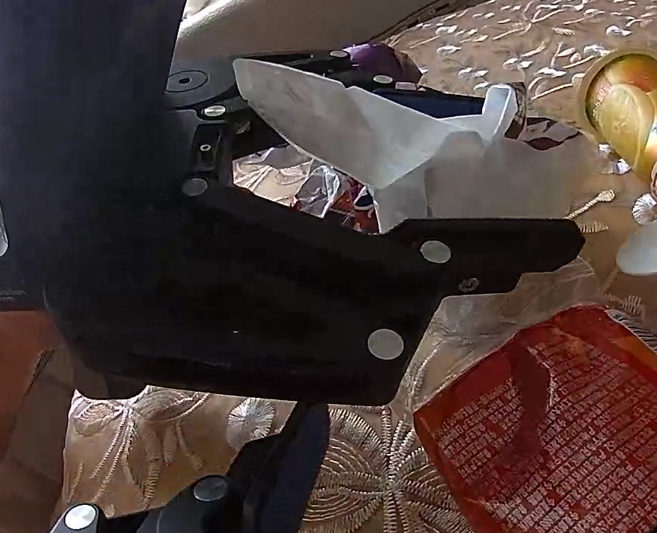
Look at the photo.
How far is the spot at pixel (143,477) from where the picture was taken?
That's 18.4 centimetres.
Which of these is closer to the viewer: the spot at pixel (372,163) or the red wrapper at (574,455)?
The red wrapper at (574,455) is nearer.
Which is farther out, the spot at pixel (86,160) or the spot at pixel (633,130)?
Looks like the spot at pixel (633,130).
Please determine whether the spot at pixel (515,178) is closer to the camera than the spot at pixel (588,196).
Yes
